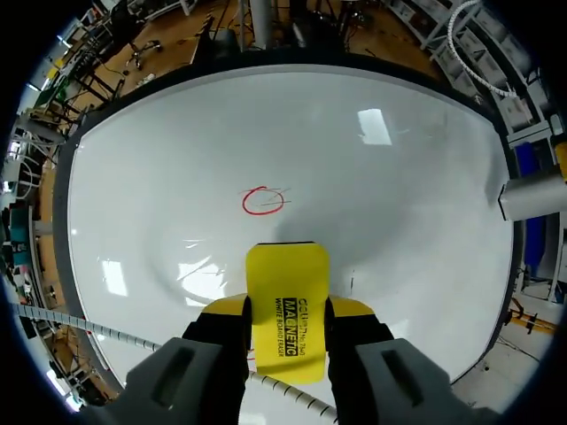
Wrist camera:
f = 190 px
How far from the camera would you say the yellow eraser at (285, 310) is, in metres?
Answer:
0.09 metres
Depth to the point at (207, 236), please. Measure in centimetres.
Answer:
16 centimetres
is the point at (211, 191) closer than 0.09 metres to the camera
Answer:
nope
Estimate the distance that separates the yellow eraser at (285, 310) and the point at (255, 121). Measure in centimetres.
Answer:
16 centimetres
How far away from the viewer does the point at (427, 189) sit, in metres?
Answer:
0.16 metres
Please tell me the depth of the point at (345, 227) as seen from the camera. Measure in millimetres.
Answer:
160 millimetres
